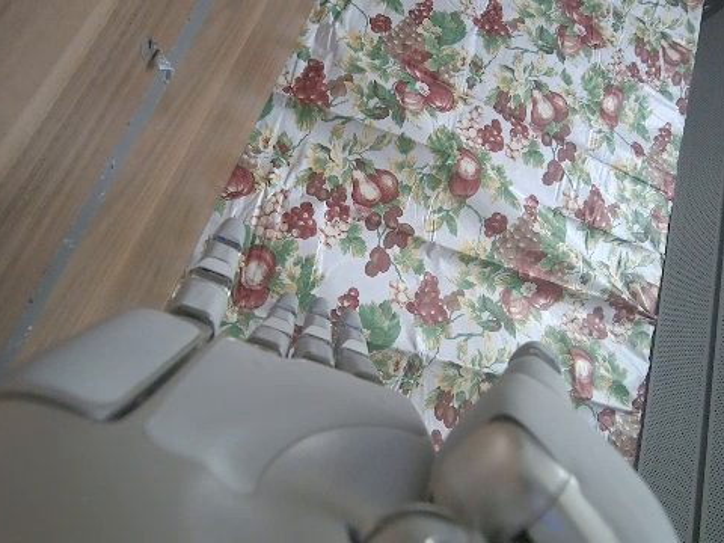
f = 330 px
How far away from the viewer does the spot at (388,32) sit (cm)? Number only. 66.1
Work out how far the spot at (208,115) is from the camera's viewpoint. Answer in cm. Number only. 40.9
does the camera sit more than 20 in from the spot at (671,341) yes
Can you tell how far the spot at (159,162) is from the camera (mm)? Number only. 345
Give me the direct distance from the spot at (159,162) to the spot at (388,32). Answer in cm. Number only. 52.0
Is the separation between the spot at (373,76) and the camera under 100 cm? yes
